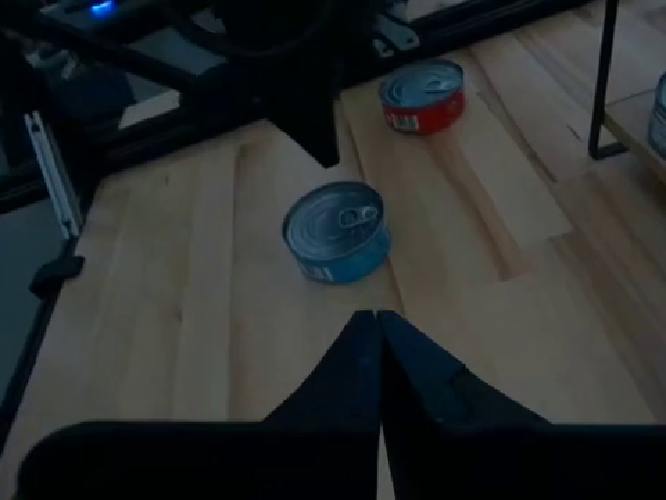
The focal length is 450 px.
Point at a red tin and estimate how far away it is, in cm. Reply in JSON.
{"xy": [423, 95], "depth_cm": 44.2}
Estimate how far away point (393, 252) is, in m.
0.367
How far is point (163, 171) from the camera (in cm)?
57.0
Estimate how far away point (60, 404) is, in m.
0.368
